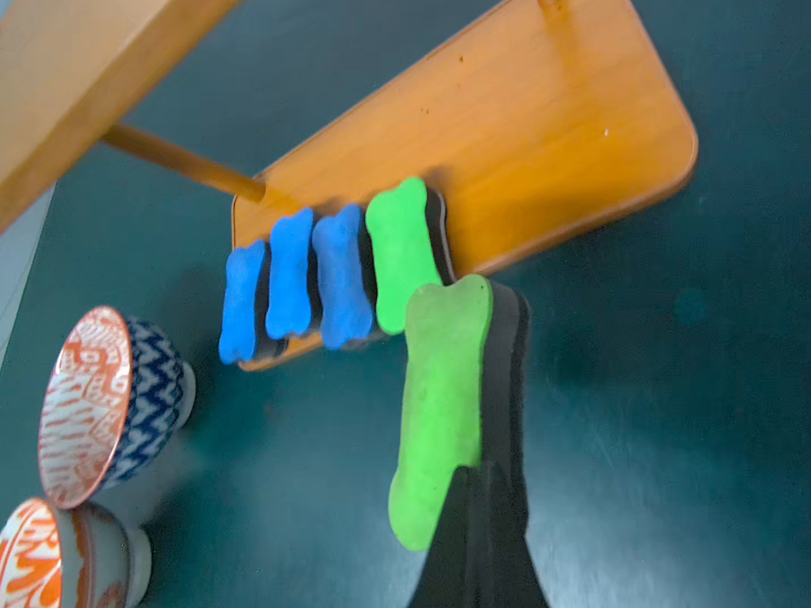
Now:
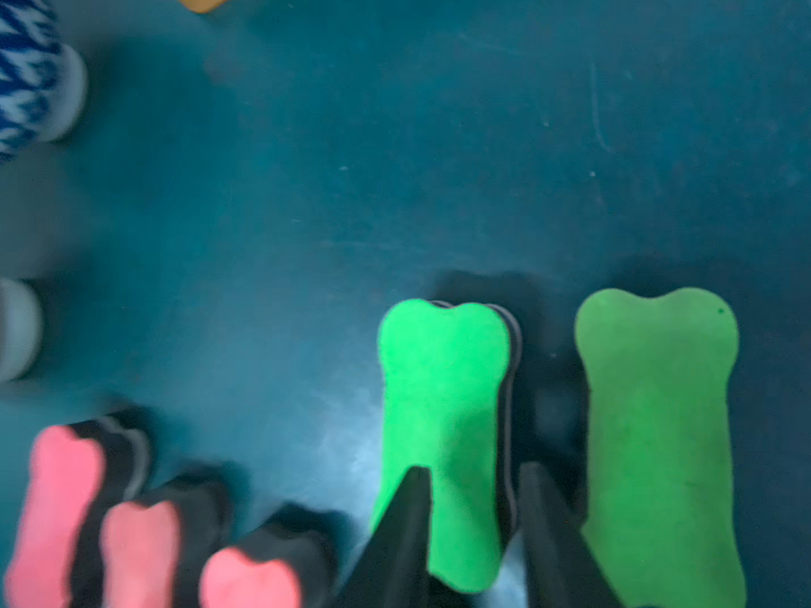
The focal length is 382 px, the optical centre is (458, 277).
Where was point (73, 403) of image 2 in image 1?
out of view
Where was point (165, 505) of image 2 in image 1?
out of view
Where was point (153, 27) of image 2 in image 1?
hidden
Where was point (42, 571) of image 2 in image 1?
out of view
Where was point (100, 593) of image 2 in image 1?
out of view
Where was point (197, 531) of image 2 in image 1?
out of view
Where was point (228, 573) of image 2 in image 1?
out of view
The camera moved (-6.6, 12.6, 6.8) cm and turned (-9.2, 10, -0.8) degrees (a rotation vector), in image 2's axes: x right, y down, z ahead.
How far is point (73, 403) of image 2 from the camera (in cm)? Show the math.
Same point in image 1: out of view, so can't triangulate
Depth by eye ≈ 17.9 cm
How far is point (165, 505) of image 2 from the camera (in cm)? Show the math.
Same point in image 1: out of view, so can't triangulate
Depth by eye ≈ 13.6 cm
